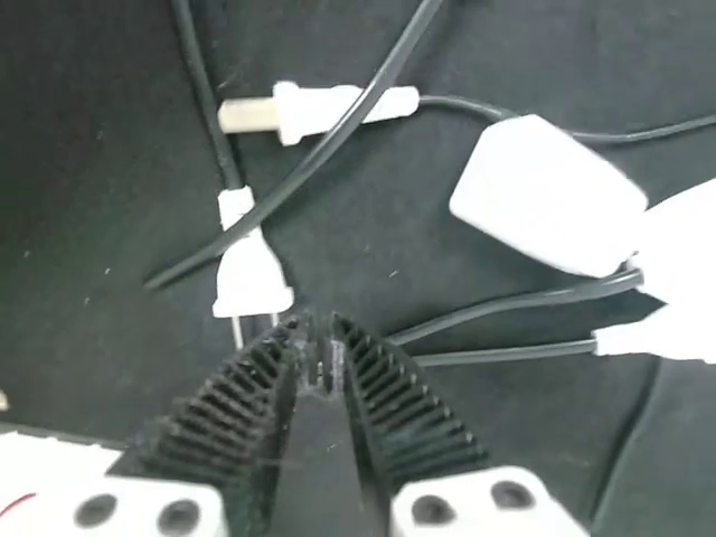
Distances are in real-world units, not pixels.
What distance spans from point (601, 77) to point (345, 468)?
15.6 centimetres

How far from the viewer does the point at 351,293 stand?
16.3 centimetres

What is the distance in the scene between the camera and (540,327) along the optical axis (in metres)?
0.17

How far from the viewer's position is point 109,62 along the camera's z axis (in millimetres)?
133

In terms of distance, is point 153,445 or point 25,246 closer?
point 153,445

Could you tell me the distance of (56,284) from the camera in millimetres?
155

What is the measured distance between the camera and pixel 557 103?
0.14 metres

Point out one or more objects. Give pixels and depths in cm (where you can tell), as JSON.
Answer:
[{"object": "black cord", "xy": [312, 165]}, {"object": "black table", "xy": [90, 167], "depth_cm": 14.3}, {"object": "white outlet socket", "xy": [547, 207], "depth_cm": 13.9}]

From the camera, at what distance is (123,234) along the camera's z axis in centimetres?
15.0

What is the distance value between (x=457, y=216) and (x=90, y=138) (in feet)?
0.35

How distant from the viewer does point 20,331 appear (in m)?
0.16

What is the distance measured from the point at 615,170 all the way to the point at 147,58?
0.13 meters

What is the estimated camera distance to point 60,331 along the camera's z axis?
0.529 feet

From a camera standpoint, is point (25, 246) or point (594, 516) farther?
point (594, 516)

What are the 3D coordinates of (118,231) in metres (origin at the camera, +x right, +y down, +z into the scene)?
(-0.074, -0.011, 0.150)

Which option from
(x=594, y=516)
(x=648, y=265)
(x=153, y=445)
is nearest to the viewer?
(x=153, y=445)

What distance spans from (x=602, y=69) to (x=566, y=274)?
6.2 cm

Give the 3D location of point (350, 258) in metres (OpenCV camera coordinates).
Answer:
(-0.006, -0.003, 0.158)
